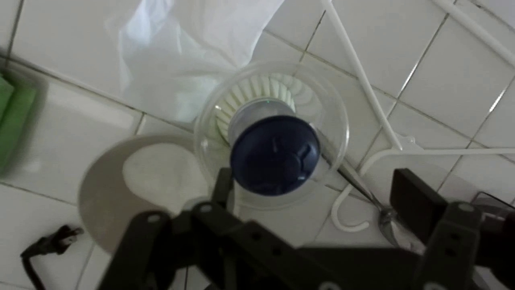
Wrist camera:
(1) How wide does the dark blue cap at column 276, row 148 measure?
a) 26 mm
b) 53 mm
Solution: b)
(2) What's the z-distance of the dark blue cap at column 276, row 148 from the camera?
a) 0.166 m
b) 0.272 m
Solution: a)
